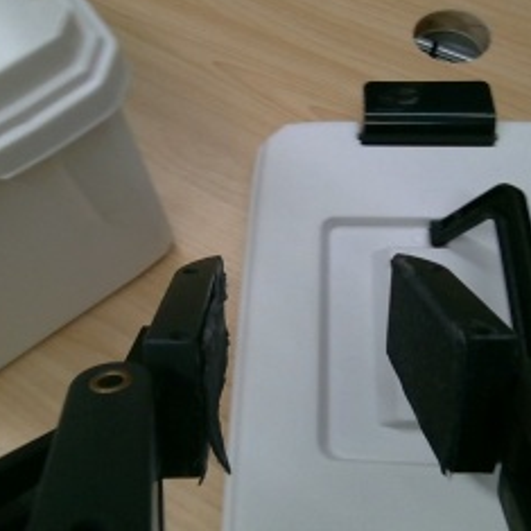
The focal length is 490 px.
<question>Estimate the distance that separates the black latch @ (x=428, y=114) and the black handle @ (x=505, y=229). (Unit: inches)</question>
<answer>About 3.7 in.</answer>
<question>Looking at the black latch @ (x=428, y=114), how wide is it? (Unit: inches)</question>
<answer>About 1.4 in.</answer>
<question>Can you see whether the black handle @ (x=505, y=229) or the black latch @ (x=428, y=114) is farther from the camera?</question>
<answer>The black latch.</answer>
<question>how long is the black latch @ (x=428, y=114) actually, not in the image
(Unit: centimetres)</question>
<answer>About 6.6 cm.</answer>
